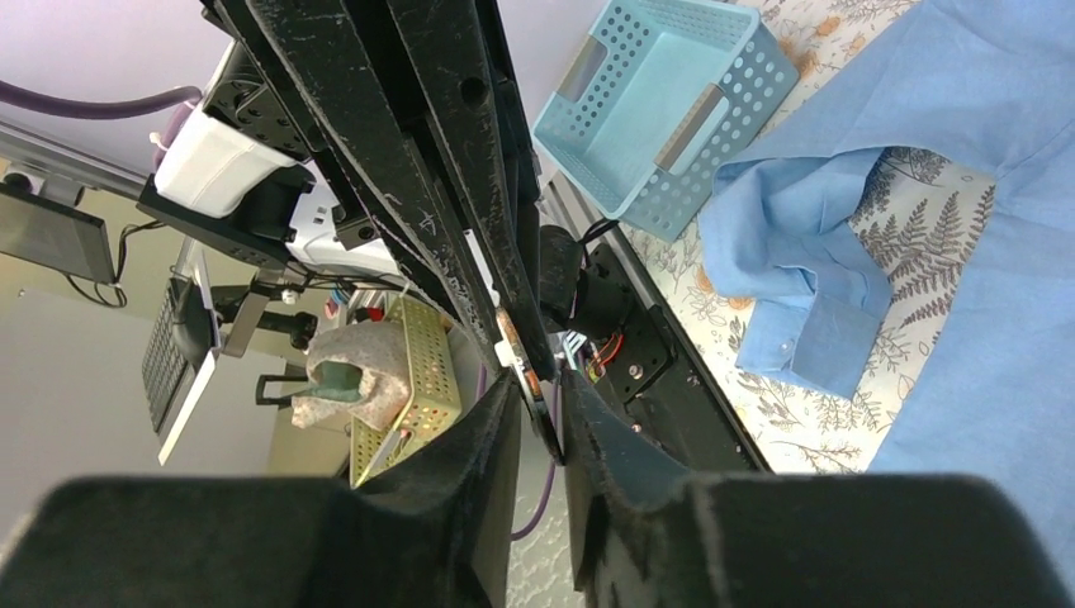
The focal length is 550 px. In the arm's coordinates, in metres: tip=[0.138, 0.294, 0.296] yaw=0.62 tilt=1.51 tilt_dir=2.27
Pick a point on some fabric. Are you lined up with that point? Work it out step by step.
Fabric: at (953, 89)
Spot straight below the gripper: (544, 379)
Error right in the picture ≈ 0.100 m
Error up in the picture ≈ 0.253 m
Picture right, in the arm's axes = (cos(yaw), sin(yaw)) = (cos(0.62), sin(0.62)) = (0.814, 0.581)
Picture up, in the arm's axes = (-sin(yaw), cos(yaw)) = (-0.581, 0.814)
Move = error right × picture right + error up × picture up = 0.100 × (0.814, 0.581) + 0.253 × (-0.581, 0.814) = (-0.066, 0.264) m
Goal = tip + move = (0.138, 0.294) + (-0.066, 0.264) = (0.072, 0.558) m
Length of the move = √((-0.066)² + 0.264²) = 0.272 m
Lined up (within 0.02 m)? 0.272 ≥ 0.02, so no
